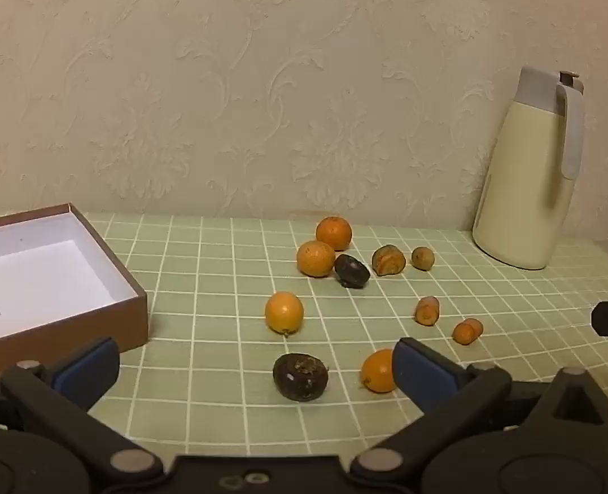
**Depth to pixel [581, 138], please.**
16.3in.

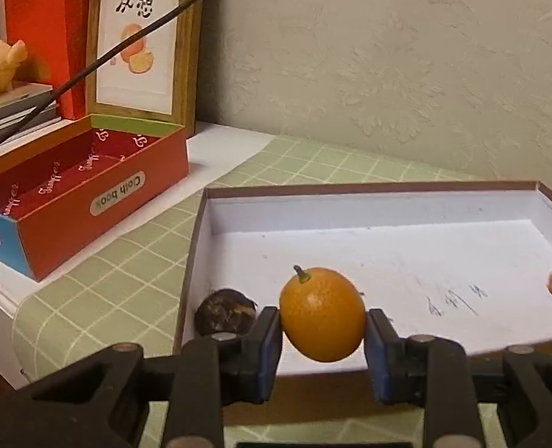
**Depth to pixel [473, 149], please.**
20.7in.

